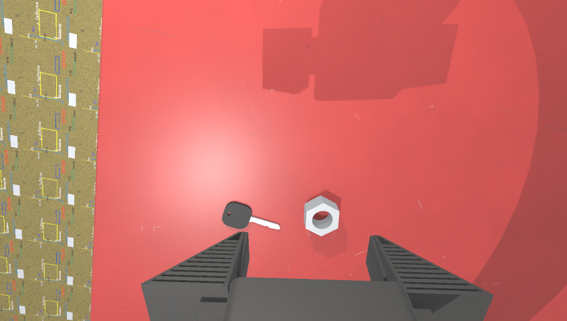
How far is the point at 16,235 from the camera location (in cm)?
110.9

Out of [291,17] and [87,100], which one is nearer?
[291,17]

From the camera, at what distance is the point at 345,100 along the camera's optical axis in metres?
0.285

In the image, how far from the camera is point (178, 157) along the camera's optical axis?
295 millimetres

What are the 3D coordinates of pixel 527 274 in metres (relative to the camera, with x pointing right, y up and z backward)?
(0.282, -0.132, -0.364)

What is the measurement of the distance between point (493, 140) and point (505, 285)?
185mm

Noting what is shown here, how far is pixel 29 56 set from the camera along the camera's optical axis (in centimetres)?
91.8

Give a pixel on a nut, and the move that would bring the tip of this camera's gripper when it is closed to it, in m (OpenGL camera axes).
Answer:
[323, 223], offset (0.028, -0.020, -0.157)

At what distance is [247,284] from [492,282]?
380mm

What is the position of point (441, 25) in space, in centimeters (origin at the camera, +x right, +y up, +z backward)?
(13.5, 11.5, -26.8)

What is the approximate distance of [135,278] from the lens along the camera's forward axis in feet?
1.110

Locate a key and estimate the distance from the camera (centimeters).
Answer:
(243, 217), 31.7 centimeters

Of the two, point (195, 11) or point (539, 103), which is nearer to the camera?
point (195, 11)

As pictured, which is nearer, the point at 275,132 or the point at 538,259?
the point at 275,132

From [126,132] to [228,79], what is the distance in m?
0.104

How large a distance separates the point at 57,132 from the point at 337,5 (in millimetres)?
1060

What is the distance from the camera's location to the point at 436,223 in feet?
1.098

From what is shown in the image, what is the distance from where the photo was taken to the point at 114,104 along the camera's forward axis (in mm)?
276

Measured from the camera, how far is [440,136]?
11.87 inches
